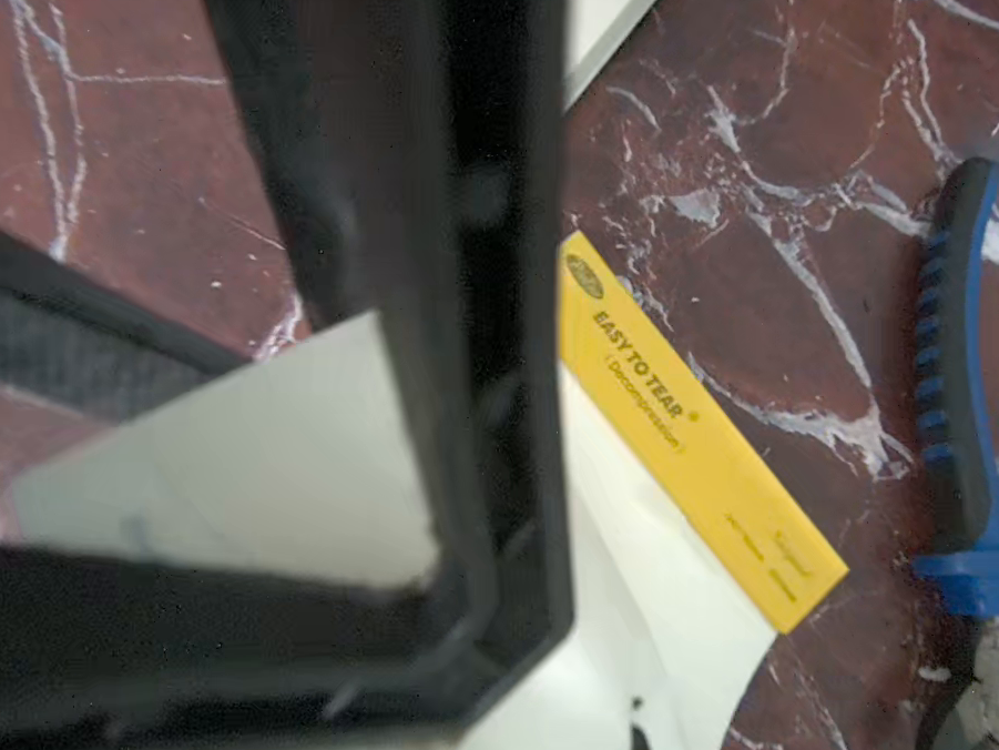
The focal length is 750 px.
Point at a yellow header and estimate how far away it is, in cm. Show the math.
Position in the image: (678, 433)
Endpoints: (643, 462), (717, 403)
Apparent span = √((717 - 643)² + (462 - 403)²) = 95 px
True span ≈ 2.0 cm
Depth = focal length · true span / apparent span = 750 · 2.0 / 95 = 15.8 cm
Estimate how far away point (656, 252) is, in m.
0.202
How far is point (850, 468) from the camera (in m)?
0.194
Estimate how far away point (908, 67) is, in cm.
22.3
